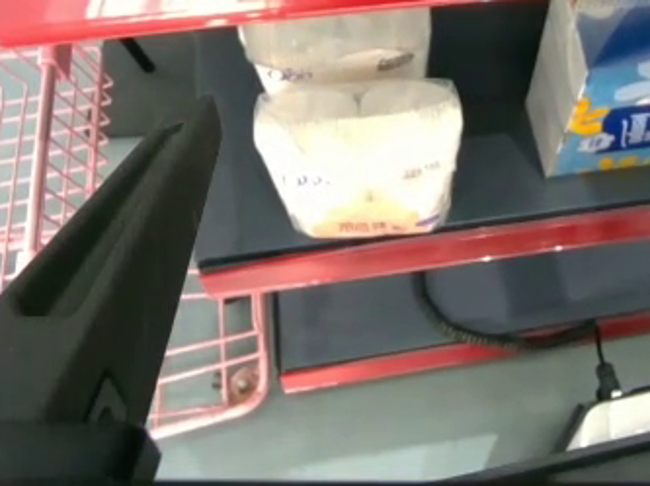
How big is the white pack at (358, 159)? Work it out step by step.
True size: about 15.0 cm
Opposite edges: (265, 164), (456, 155)
Size in the image = sqrt((456 - 265)^2 + (164 - 155)^2) = 191 px
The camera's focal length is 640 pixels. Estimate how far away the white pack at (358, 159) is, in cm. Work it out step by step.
Depth = focal length * true size / size in the image = 640 * 15.0 / 191 = 50.3 cm
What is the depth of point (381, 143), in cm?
49.5
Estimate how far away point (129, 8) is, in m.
0.258
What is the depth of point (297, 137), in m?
0.494
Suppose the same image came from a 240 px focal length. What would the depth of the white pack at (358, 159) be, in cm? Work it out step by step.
Depth = focal length * true size / size in the image = 240 * 15.0 / 191 = 18.8 cm
